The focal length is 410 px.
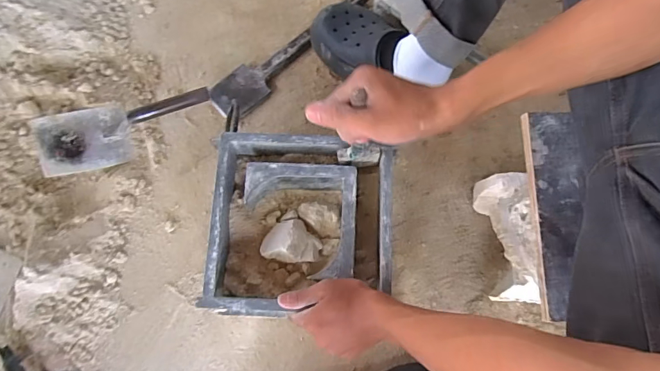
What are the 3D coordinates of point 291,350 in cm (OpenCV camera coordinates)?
(-5.6, 24.4, 60.3)

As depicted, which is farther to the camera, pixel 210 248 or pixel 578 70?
pixel 210 248

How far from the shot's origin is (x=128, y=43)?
760mm

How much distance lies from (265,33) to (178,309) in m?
0.50

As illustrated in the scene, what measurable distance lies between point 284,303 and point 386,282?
0.12 m

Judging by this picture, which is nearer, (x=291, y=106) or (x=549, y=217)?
(x=549, y=217)

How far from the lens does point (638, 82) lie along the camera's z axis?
359 millimetres

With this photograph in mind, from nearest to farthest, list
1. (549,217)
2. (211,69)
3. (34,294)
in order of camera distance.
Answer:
(549,217)
(34,294)
(211,69)

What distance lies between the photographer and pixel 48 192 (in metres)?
0.67

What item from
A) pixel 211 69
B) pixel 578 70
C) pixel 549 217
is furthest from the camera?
pixel 211 69

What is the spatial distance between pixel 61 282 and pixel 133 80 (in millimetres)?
361

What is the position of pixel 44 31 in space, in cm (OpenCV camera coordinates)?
(-48.8, -26.3, 69.7)

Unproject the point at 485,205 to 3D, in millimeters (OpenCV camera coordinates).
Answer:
(243, 31, 639)

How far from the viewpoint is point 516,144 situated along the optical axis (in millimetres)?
693

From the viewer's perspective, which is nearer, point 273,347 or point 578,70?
point 578,70

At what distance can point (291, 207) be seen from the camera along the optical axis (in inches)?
23.18

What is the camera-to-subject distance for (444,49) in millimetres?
555

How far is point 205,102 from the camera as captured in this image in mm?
700

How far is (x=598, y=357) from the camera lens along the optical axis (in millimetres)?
223

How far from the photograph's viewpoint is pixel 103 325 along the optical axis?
2.056 ft

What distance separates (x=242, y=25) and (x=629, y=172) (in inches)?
25.65

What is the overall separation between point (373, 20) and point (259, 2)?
240 millimetres

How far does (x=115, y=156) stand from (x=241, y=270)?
1.050ft
